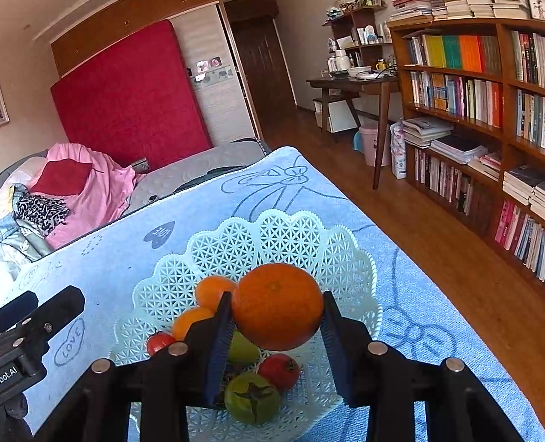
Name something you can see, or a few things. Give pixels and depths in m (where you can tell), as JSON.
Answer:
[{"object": "green tomato", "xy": [253, 398], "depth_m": 0.123}, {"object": "tall bookshelf", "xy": [535, 124]}, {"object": "pale green lattice basket", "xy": [278, 218], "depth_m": 0.250}, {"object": "wooden floor", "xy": [471, 253], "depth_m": 1.033}]

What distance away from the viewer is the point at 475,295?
33.12 inches

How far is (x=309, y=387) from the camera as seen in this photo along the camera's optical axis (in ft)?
0.47

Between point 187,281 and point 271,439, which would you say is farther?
point 187,281

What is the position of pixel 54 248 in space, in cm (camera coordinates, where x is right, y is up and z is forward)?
(-102.8, -11.3, 92.1)

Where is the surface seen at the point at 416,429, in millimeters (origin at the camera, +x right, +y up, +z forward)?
(93, -133, 111)

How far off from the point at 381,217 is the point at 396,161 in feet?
1.76

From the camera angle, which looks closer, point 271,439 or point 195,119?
point 271,439

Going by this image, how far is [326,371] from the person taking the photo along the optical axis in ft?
0.48

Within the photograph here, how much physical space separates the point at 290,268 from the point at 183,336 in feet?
0.45

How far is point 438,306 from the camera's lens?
0.18 m

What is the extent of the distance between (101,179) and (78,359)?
182.9cm

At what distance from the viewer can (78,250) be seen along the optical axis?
0.47 m

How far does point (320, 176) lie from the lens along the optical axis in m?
0.42

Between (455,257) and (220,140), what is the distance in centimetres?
293.1

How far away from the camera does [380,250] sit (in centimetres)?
25.8

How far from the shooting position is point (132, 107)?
2.55 meters

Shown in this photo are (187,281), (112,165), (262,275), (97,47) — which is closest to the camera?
(262,275)
